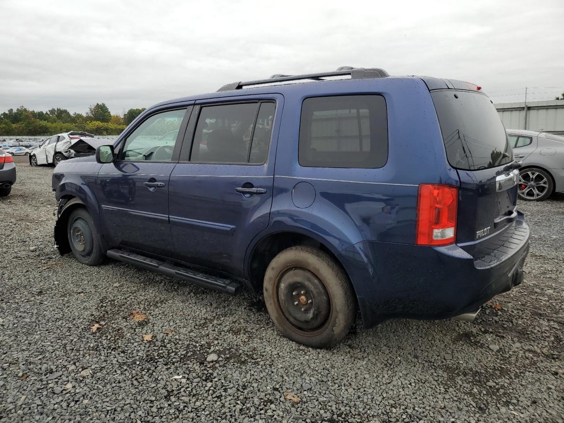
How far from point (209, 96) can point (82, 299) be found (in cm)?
231

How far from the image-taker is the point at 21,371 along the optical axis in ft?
8.75

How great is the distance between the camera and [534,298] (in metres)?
3.71

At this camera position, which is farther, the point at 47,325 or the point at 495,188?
the point at 47,325

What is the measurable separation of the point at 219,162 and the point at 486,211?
2031 mm

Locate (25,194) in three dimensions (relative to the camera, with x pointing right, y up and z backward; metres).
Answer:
(-7.16, 0.47, -10.99)

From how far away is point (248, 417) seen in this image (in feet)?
7.38

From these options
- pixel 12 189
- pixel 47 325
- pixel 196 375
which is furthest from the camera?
pixel 12 189

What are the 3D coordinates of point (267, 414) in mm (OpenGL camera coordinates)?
(-85, -1174, -2273)

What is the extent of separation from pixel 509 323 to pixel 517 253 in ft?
2.74

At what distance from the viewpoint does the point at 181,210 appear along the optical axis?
3.49 meters

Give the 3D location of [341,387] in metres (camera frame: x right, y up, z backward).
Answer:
(0.38, -1.12, -2.51)

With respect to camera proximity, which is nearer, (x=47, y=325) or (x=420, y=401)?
(x=420, y=401)

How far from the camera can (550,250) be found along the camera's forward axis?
16.7ft

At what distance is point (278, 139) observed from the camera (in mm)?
2961

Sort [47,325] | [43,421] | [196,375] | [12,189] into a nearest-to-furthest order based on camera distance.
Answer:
[43,421], [196,375], [47,325], [12,189]

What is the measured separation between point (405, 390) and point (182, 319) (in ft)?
6.28

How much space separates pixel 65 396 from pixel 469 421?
238cm

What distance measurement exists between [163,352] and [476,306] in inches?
86.3

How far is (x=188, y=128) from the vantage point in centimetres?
360

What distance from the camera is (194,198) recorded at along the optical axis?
133 inches

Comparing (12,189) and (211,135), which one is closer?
(211,135)

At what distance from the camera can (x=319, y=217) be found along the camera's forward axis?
2.64m
